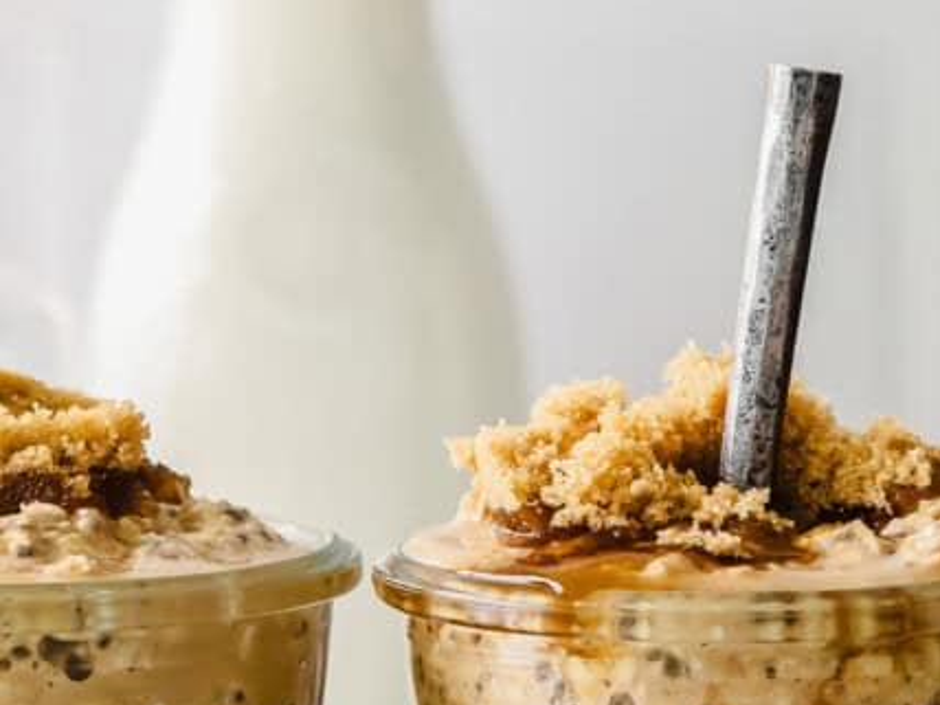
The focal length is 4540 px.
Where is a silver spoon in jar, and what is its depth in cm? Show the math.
Position in the image: (776, 273)
Opposite edges: (741, 488), (807, 66)
Size in pixels = √((807 - 741)² + (488 - 66)²) = 427 px
True size ≈ 5.2 cm
Distance = focal length · true size / size in pixels = 4540 · 5.2 / 427 = 55.3 cm
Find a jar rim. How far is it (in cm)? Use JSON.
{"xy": [730, 605], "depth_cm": 53.3}
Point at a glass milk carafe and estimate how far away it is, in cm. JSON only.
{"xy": [315, 198], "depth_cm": 81.2}
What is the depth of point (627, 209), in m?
0.981
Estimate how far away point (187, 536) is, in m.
0.561
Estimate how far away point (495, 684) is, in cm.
54.9
